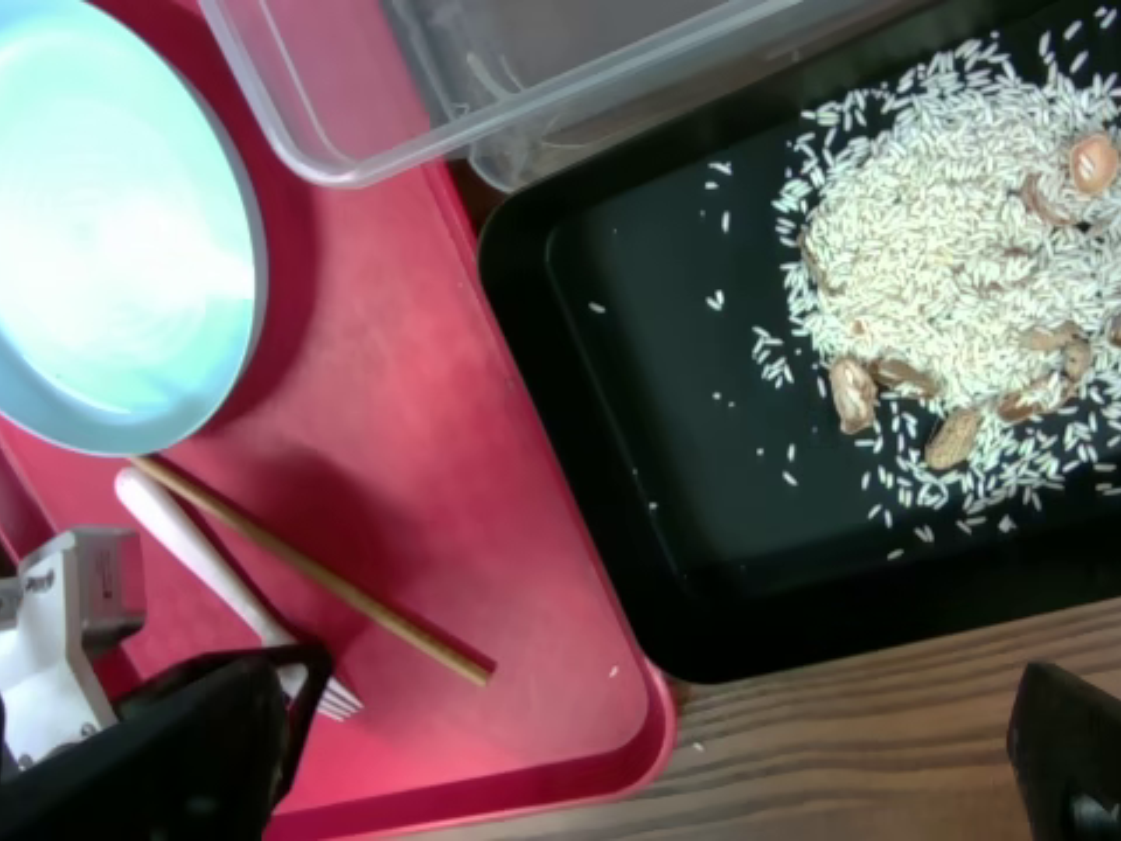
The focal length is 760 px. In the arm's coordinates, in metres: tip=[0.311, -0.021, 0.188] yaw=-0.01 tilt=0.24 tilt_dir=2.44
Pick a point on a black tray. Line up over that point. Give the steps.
Black tray: at (760, 582)
Spot straight below the gripper: (748, 373)
Gap right in the image ≈ 0.009 m
Gap up in the image ≈ -0.085 m
Image right, in the arm's axes = (cos(yaw), sin(yaw)) = (cos(-0.01), sin(-0.01)) = (1.000, -0.010)
Image up, in the arm's axes = (-sin(yaw), cos(yaw)) = (0.010, 1.000)
Move = gap right * image right + gap up * image up = 0.009 * (1.000, -0.010) + (-0.085) * (0.010, 1.000) = (0.008, -0.085) m
Target = tip + move = (0.311, -0.021) + (0.008, -0.085) = (0.319, -0.106) m
Length of the move = sqrt(0.008^2 + (-0.085)^2) = 0.085 m
Lined up to begin with (within 0.02 m)? 0.085 >= 0.02, so no
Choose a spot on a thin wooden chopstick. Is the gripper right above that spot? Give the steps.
Thin wooden chopstick: at (152, 468)
Spot straight below the gripper: (748, 373)
Gap right in the image ≈ -0.267 m
Gap up in the image ≈ -0.058 m
Image right, in the arm's axes = (cos(yaw), sin(yaw)) = (cos(-0.01), sin(-0.01)) = (1.000, -0.010)
Image up, in the arm's axes = (-sin(yaw), cos(yaw)) = (0.010, 1.000)
Move = gap right * image right + gap up * image up = -0.267 * (1.000, -0.010) + (-0.058) * (0.010, 1.000) = (-0.268, -0.055) m
Target = tip + move = (0.311, -0.021) + (-0.268, -0.055) = (0.043, -0.076) m
Length of the move = sqrt((-0.268)^2 + (-0.055)^2) = 0.274 m
Lined up (within 0.02 m)? 0.274 >= 0.02, so no
